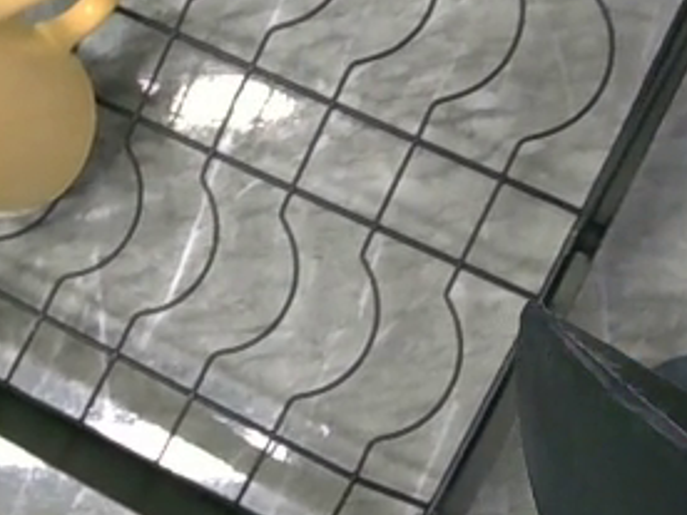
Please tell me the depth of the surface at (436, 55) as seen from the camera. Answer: The distance between the lens and the surface at (436, 55) is 15.6 in.
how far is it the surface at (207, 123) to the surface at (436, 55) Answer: The direct distance between the surface at (207, 123) and the surface at (436, 55) works out to 3.9 in.
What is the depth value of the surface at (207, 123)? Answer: By my estimate, the surface at (207, 123) is 15.9 in from the camera.
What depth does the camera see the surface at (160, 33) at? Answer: From the viewpoint of this photo, the surface at (160, 33) is 15.9 in away.
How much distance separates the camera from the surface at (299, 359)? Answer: The camera is separated from the surface at (299, 359) by 15.7 in.
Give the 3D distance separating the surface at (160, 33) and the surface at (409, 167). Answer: The 3D distance between the surface at (160, 33) and the surface at (409, 167) comes to 4.7 in.
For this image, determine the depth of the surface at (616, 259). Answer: The surface at (616, 259) has a depth from the camera of 15.4 in.
